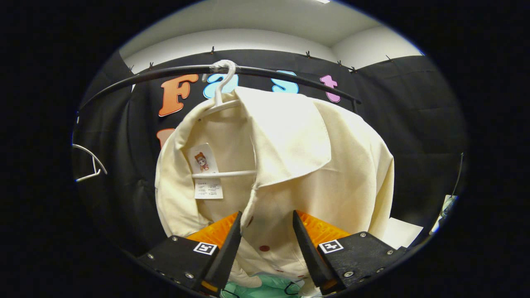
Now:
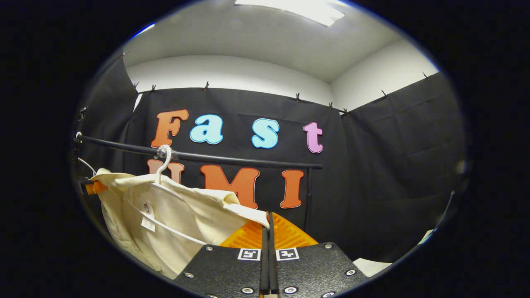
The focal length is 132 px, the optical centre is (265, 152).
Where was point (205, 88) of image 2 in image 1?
[211, 52]
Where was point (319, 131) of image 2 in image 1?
[335, 83]
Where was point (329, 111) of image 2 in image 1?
[339, 67]
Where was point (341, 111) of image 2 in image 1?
[350, 69]
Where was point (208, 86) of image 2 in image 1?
[214, 50]
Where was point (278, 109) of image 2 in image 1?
[293, 62]
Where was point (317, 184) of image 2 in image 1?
hidden
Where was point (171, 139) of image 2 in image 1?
[182, 102]
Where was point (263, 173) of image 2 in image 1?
hidden
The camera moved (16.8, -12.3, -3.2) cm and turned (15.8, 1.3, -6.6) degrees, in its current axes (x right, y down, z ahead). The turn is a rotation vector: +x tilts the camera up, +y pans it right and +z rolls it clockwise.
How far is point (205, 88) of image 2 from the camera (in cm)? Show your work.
Match in image 1: (211, 52)
Lens distortion: too large to triangulate
Depth ≈ 94.2 cm
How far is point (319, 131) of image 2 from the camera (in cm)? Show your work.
Match in image 1: (335, 83)
Lens distortion: too large to triangulate
Depth ≈ 107.0 cm
